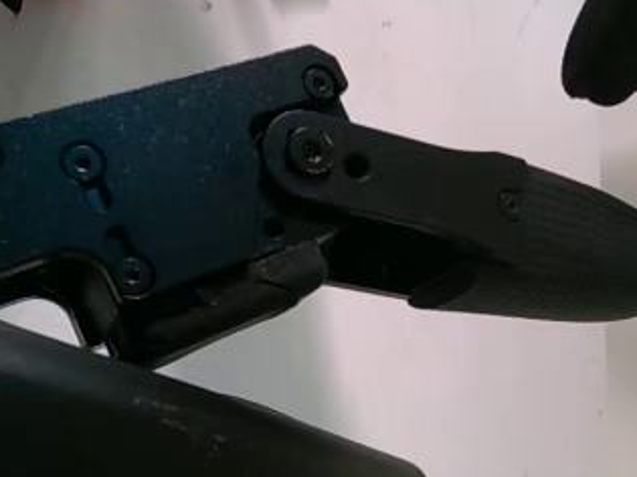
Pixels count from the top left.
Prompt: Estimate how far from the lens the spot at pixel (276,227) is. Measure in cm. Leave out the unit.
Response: 9

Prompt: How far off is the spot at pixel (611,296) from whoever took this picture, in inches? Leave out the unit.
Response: 4

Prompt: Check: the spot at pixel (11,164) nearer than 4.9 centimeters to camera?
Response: no

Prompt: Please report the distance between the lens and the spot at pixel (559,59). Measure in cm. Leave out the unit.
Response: 51

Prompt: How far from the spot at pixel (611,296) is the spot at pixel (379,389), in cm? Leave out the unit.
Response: 19

